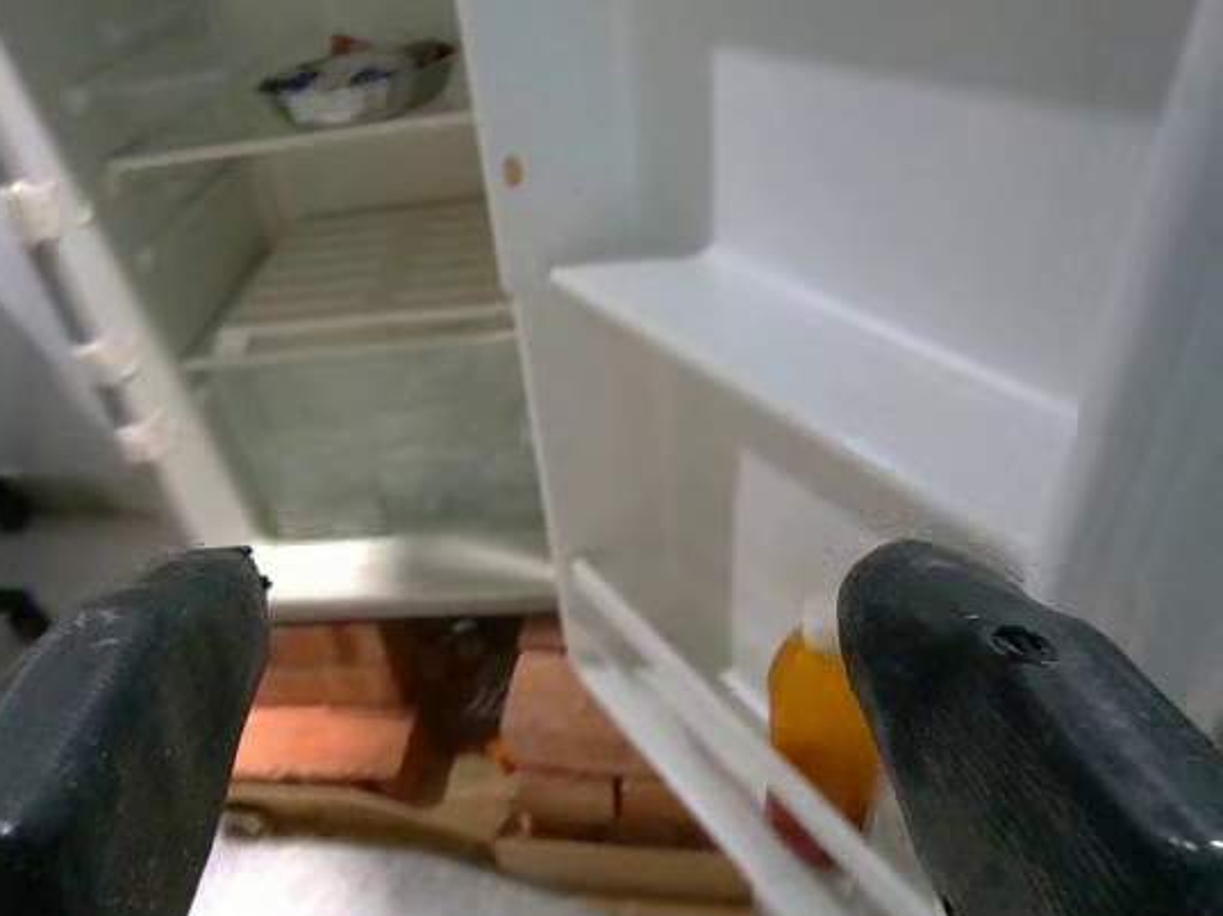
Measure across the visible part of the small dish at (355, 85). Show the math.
Physical size ≈ 13.6 cm
Opposite edges: (268, 98), (450, 72)
Size in pixels = √((450 - 268)² + (98 - 72)²) = 184 px
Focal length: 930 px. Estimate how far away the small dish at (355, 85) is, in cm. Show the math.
Distance = focal length × physical size / size in pixels = 930 × 13.6 / 184 = 68.7 cm
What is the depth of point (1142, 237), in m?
0.204
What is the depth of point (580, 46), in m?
0.445
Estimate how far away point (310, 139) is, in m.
0.679
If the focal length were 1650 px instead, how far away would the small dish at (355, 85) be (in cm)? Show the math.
Distance = focal length × physical size / size in pixels = 1650 × 13.6 / 184 = 122.0 cm
